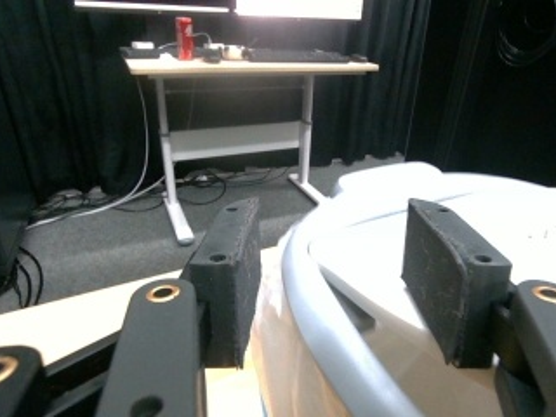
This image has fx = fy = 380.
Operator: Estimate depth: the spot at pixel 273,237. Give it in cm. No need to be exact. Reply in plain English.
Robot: Relative to the camera, the spot at pixel 273,237 sits at a depth of 171 centimeters.
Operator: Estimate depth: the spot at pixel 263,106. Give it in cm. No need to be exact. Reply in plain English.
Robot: Relative to the camera, the spot at pixel 263,106 sits at a depth of 197 centimeters.
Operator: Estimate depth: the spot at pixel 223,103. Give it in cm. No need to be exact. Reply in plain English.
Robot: Relative to the camera, the spot at pixel 223,103 sits at a depth of 190 centimeters.
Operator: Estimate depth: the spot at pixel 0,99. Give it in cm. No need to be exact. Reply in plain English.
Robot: Relative to the camera, the spot at pixel 0,99 sits at a depth of 158 centimeters.
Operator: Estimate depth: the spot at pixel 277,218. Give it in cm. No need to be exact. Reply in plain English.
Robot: Relative to the camera, the spot at pixel 277,218 sits at a depth of 187 centimeters.
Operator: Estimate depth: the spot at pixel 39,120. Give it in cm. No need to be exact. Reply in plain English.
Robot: Relative to the camera, the spot at pixel 39,120 sits at a depth of 178 centimeters.
